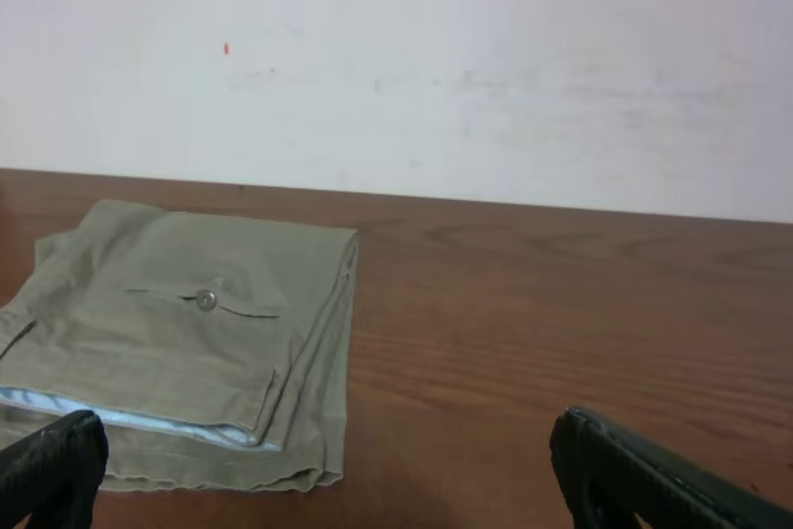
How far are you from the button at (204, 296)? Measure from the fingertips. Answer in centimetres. 29.2 cm
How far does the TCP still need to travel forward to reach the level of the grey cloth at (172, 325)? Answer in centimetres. 21.2 cm
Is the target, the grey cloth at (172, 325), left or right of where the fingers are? left
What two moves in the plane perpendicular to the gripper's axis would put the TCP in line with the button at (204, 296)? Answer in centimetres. left 9.9 cm, down 11.2 cm
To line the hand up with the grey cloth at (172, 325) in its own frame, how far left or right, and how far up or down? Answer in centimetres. left 11.2 cm, down 11.4 cm
